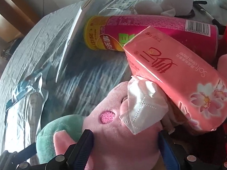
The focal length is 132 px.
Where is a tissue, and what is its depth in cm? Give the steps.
Location: (145, 108)
Opposite edges: (121, 120), (159, 88)
Size in the image = sqrt((159 - 121)^2 + (120 - 88)^2) = 50 px
Physical size: about 4.1 cm
Depth = focal length * physical size / size in the image = 132 * 4.1 / 50 = 10.8 cm
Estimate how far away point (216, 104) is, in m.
0.085
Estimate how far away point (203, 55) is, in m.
0.138
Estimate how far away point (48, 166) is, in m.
0.063
